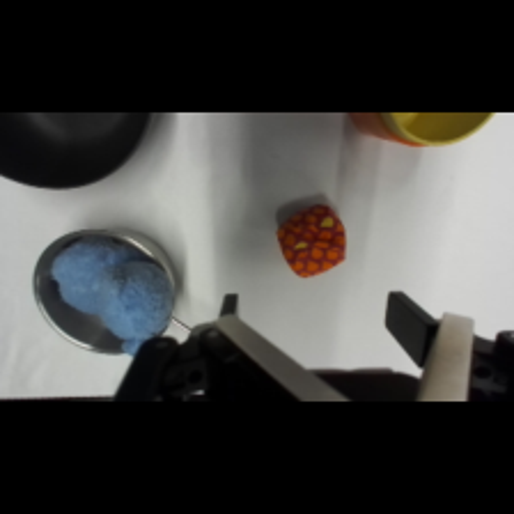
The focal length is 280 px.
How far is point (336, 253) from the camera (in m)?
0.251
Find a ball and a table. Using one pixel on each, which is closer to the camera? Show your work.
Ball: pixel (310, 239), depth ≈ 24.6 cm
Table: pixel (242, 207), depth ≈ 28.9 cm
Comparison: 24.6 < 28.9
Closer to the camera: ball
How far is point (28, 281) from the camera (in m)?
0.307
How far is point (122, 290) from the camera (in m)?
0.206
